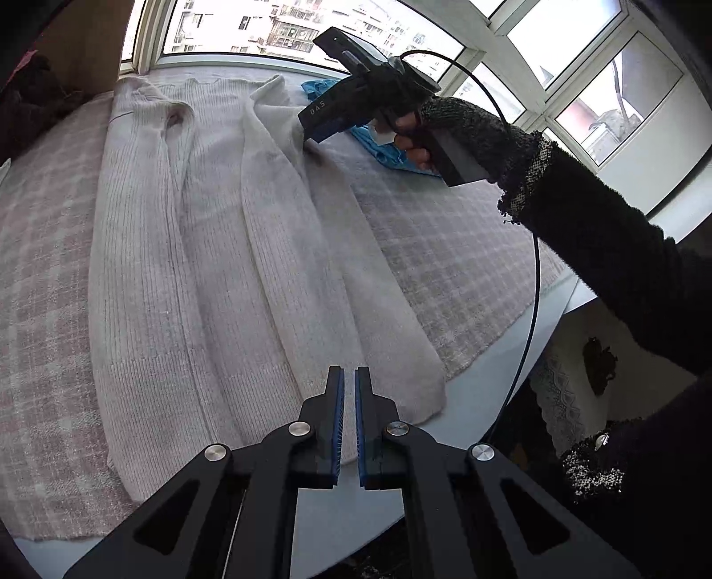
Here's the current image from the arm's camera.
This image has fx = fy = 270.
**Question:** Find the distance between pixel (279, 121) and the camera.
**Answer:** It's about 29 cm away.

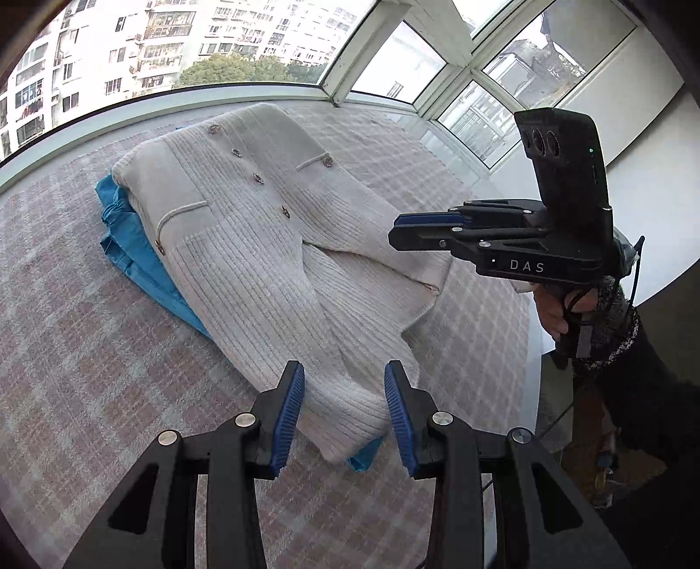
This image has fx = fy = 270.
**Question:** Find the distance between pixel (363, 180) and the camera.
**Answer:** It's about 39 cm away.

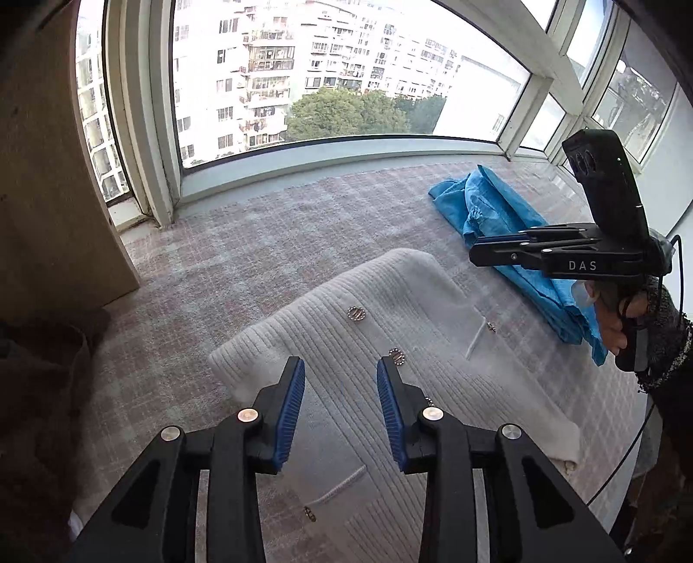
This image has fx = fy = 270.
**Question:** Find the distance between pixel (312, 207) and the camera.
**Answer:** It's about 30 cm away.

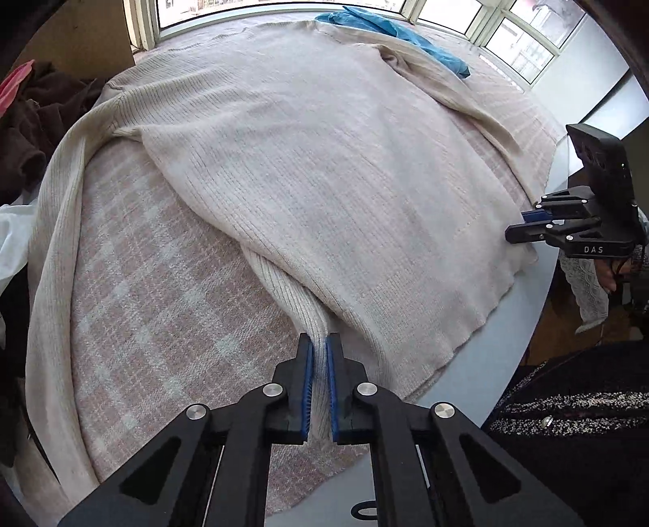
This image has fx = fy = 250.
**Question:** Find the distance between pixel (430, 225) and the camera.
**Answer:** It's about 15 cm away.

